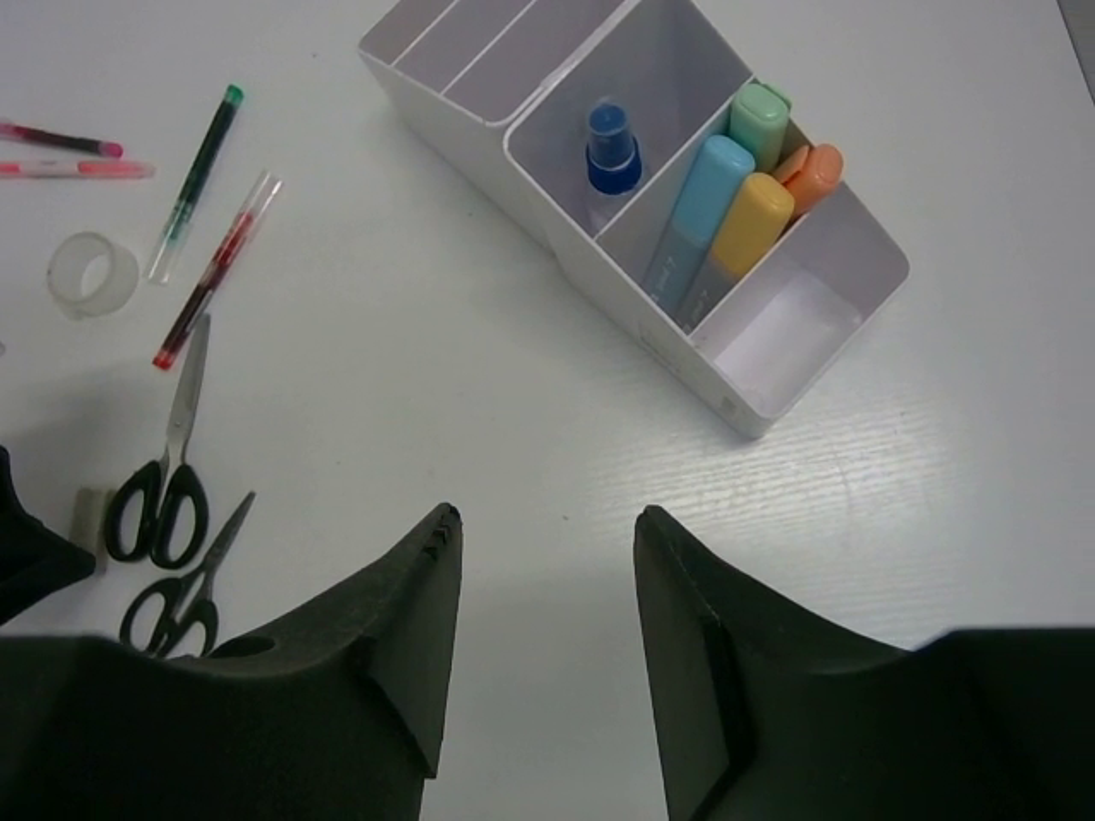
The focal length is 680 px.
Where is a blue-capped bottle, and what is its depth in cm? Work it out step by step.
Location: (613, 161)
Edge pixels: (588, 168), (642, 166)
Span in the image = sqrt((642 - 588)**2 + (168 - 166)**2) = 54 px
Actual span ~ 2.3 cm
Distance = focal length * actual span / span in the image = 680 * 2.3 / 54 = 29.0 cm
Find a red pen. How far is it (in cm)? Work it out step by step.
Location: (245, 226)
Edge pixels: (162, 368), (273, 177)
Span in the image = sqrt((273 - 162)**2 + (368 - 177)**2) = 221 px
Actual span ~ 14.0 cm
Distance = focal length * actual span / span in the image = 680 * 14.0 / 221 = 43.1 cm
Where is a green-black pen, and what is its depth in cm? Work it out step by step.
Location: (177, 226)
Edge pixels: (154, 282), (235, 86)
Span in the image = sqrt((235 - 154)**2 + (282 - 86)**2) = 212 px
Actual span ~ 14.1 cm
Distance = focal length * actual span / span in the image = 680 * 14.1 / 212 = 45.2 cm
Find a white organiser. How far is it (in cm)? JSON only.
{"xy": [497, 81], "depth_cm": 30.2}
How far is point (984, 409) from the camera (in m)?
0.33
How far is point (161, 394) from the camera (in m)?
0.42
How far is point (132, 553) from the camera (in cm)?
39.4
